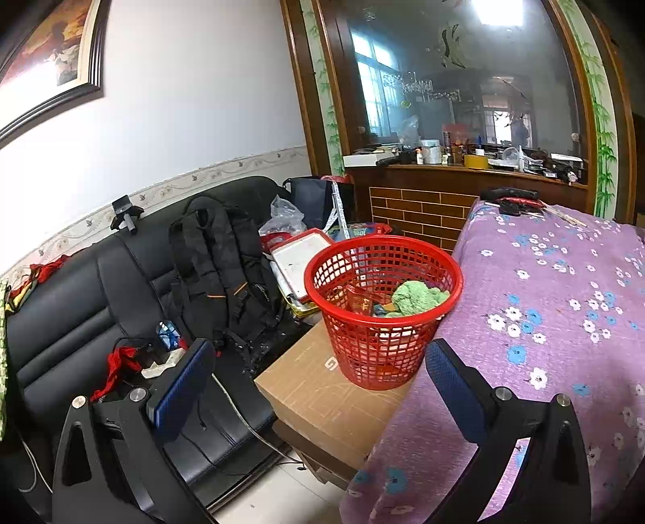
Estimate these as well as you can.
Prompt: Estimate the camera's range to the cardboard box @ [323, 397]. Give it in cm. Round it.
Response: 35

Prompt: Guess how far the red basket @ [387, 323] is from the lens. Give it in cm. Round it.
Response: 23

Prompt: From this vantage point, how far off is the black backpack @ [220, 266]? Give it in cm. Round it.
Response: 74

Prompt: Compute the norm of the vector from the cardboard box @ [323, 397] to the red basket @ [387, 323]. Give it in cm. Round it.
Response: 20

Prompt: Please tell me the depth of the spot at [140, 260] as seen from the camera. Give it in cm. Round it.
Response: 76

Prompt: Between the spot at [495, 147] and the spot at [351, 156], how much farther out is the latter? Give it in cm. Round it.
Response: 35

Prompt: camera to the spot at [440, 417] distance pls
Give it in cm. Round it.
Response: 16

